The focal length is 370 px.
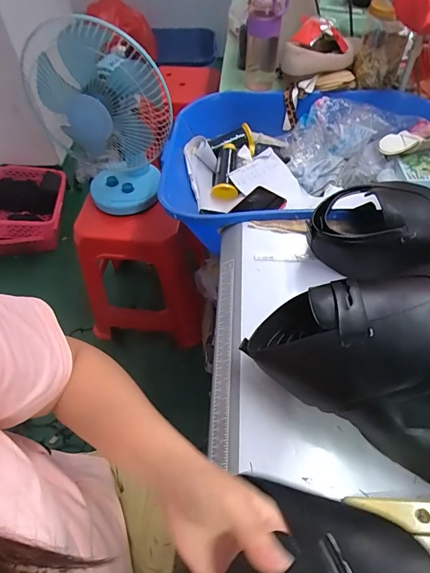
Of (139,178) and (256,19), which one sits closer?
(256,19)

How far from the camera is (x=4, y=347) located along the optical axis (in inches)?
10.30

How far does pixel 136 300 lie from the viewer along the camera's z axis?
1.649 metres

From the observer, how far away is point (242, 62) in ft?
3.523

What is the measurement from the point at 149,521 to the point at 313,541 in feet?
1.044

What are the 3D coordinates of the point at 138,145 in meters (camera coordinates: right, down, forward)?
(-0.187, -0.343, 0.919)

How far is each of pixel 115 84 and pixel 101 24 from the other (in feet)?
0.332

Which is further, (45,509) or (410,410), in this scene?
(410,410)

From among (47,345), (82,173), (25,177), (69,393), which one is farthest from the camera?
(82,173)

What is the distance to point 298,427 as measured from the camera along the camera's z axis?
1.420ft

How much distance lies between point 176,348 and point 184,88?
1.120 meters

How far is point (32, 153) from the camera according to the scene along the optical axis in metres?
1.645

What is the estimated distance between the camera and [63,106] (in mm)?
832

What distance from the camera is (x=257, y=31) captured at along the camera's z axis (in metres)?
0.942

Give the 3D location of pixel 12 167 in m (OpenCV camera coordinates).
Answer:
(-0.815, -0.475, 1.506)

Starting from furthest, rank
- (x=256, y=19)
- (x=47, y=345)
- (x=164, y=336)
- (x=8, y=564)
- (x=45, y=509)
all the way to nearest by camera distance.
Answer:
(x=164, y=336)
(x=256, y=19)
(x=47, y=345)
(x=45, y=509)
(x=8, y=564)

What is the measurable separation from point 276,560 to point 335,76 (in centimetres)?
104.9

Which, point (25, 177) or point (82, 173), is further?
point (82, 173)

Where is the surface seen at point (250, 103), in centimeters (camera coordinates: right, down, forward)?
(9.3, -47.7, 98.4)

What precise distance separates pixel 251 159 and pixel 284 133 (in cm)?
13.7

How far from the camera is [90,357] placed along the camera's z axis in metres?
0.414

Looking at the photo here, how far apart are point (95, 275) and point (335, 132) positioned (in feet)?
2.652

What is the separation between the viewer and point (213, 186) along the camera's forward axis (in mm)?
912
